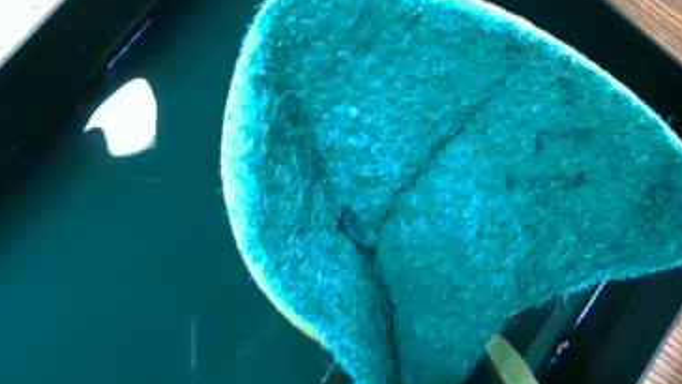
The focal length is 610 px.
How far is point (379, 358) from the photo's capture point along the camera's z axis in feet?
0.26

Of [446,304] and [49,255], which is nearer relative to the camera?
[446,304]

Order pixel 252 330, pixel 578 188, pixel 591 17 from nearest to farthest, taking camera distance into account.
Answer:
1. pixel 578 188
2. pixel 591 17
3. pixel 252 330

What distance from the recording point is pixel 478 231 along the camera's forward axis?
0.08 meters

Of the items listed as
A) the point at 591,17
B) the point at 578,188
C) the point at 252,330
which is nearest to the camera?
the point at 578,188

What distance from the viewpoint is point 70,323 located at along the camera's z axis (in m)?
0.20

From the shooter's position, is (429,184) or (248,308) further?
(248,308)

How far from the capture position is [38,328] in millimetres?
194

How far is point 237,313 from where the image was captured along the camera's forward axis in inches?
7.83

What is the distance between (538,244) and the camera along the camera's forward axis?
0.08m

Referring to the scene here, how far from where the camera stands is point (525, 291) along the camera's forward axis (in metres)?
0.08

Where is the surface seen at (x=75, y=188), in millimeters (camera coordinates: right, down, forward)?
(-80, -2, 196)

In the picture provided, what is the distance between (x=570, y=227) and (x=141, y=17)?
0.16 metres

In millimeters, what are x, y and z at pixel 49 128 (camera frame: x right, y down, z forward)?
(-85, -19, 190)

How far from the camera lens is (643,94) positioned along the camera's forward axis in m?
0.19

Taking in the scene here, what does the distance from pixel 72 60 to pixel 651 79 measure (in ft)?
0.57

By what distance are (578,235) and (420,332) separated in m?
0.03

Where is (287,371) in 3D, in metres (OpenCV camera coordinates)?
(-0.016, 0.056, 0.199)

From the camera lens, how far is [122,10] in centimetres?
18.1

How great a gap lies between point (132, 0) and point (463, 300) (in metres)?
0.14

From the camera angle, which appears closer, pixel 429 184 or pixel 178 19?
pixel 429 184

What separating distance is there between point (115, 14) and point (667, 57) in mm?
163
